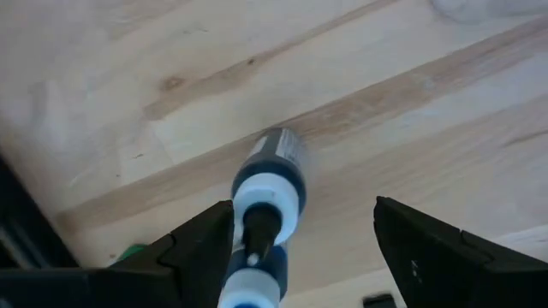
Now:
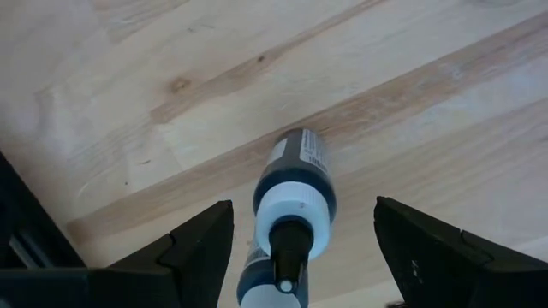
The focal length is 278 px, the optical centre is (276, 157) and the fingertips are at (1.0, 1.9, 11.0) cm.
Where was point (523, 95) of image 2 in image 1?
[488, 105]
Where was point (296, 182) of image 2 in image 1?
[270, 174]
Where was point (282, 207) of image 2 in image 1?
[256, 195]
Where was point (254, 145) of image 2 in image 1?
[242, 143]
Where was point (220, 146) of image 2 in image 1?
[210, 143]
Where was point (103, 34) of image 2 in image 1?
[100, 33]
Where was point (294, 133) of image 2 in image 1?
[274, 131]
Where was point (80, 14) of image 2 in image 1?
[77, 14]
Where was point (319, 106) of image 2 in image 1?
[304, 108]
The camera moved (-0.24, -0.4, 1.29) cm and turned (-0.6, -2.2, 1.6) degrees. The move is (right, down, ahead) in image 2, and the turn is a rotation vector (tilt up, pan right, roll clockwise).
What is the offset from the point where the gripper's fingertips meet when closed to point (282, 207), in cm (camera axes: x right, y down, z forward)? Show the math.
Same point in image 1: (256, 195)
Lens distortion: small
Corrected for the turn = (256, 195) rotated by (0.6, 2.2, -1.6) degrees = (268, 192)
Shift in y = 192 − 207 = -15 px
Pixels from centre = 192 − 157 = 35 px
Depth = (focal length × move down − pixels from centre × move ahead) / shift = (278 × (-0.4) − 35 × 1.29) / (-15) = (-111.2 − 45.15) / (-15) = -156.35 / (-15) = 10.4 cm
Right of the camera = (x − centre x) × depth / focal length = (282 − 276) × 10.4 / 278 = 0.2 cm
Down from the camera = (y − centre y) × depth / focal length = (207 − 157) × 10.4 / 278 = 1.9 cm
Offset = (right, down, depth) − fingertips = (0.2, 1.9, 10.4) − (1.0, 1.9, 11.0) = (-0.8, 0.0, -0.6) cm
Between the fingers? yes
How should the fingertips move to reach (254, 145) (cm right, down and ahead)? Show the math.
Same point in image 1: (242, 143)
Lens distortion: small
Corrected for the turn = (242, 143) rotated by (0.6, 2.2, -1.6) degrees = (252, 141)
Shift in y = 141 − 145 = -4 px, too small to triangulate
Depth by eye ≈ 20.2 cm
Right of the camera = (x − centre x) × depth / focal length = (254 − 276) × 20.2 / 278 = -1.6 cm
Down from the camera = (y − centre y) × depth / focal length = (145 − 157) × 20.2 / 278 = -0.9 cm
Offset = (right, down, depth) − fingertips = (-1.6, -0.9, 20.2) − (1.0, 1.9, 11.0) = (-2.6, -2.8, 9.2) cm
Between the fingers? no
